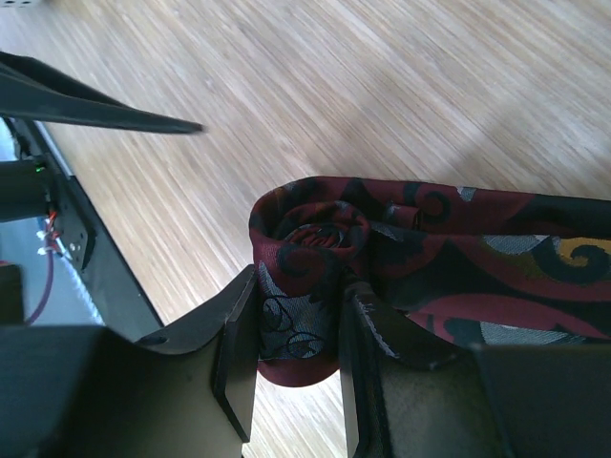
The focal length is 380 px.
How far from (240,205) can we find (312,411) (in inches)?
5.04

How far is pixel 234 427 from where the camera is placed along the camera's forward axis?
0.090 meters

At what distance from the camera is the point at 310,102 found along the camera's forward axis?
0.172 m

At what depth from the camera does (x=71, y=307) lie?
46.8 centimetres

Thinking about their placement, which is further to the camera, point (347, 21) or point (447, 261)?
point (347, 21)

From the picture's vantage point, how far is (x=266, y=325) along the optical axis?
0.397 feet

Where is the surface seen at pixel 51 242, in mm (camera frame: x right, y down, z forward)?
(-304, 17, 440)

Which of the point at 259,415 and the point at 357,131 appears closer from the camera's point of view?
the point at 357,131

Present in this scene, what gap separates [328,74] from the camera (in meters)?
0.163

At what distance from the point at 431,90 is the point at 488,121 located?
0.078 ft

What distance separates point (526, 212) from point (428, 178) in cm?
3.7

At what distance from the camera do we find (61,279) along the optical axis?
1.532 feet

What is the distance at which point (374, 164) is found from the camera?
0.158 m

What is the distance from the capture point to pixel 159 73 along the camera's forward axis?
0.800ft

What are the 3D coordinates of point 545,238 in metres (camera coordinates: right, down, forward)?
(0.071, 0.003, 0.111)

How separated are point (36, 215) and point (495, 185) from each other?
1.452 feet
